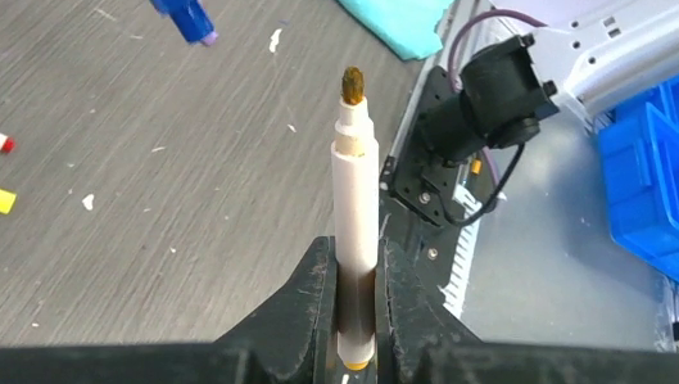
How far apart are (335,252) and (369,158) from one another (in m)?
0.027

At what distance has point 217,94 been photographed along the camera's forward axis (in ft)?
1.497

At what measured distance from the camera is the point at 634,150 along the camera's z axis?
0.747 meters

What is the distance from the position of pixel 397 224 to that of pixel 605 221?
0.384 m

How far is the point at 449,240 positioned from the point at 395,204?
0.234 ft

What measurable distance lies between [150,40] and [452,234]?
329mm

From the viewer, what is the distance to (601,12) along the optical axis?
0.440 m

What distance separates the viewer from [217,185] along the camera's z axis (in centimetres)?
42.5

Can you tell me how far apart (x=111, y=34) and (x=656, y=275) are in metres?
0.759

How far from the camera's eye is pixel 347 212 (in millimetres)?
110

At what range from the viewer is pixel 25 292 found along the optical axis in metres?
0.327

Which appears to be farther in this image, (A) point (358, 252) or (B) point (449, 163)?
(B) point (449, 163)

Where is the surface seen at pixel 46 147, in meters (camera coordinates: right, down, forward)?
(-0.189, -0.029, 0.363)

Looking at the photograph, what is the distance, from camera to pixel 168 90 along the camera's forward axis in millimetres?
431

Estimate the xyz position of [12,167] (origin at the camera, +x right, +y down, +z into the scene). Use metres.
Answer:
(-0.202, -0.015, 0.347)

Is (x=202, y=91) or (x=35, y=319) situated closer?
(x=35, y=319)

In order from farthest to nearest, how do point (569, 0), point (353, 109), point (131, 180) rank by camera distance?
point (569, 0)
point (131, 180)
point (353, 109)

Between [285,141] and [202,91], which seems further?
[285,141]

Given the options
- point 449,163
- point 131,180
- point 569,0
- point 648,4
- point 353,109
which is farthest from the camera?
point 569,0

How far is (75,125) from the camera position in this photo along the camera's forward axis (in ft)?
1.244

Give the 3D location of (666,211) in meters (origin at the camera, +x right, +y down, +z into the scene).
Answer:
(0.407, 0.024, 0.671)

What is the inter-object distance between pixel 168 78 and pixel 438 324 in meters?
0.393

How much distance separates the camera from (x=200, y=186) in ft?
1.370
